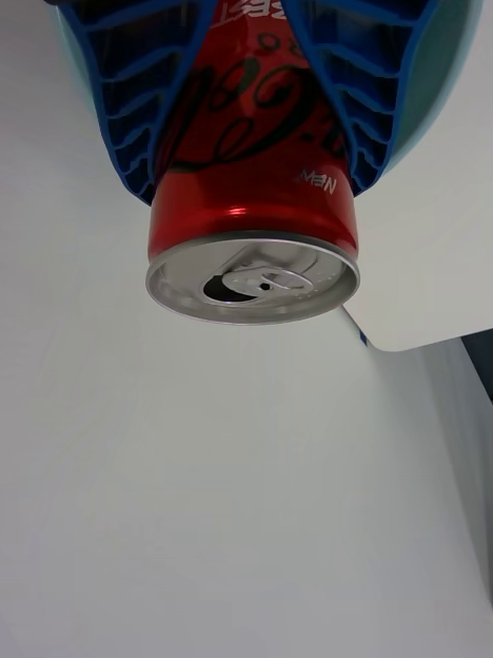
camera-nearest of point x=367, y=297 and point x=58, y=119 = point x=58, y=119
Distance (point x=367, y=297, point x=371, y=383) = 6.2 in
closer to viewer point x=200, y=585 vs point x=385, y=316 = point x=200, y=585
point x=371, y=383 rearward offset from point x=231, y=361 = 11.7 in
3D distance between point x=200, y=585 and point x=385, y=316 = 18.5 in
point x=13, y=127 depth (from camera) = 10.2 in
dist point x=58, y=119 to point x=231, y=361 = 9.0 in
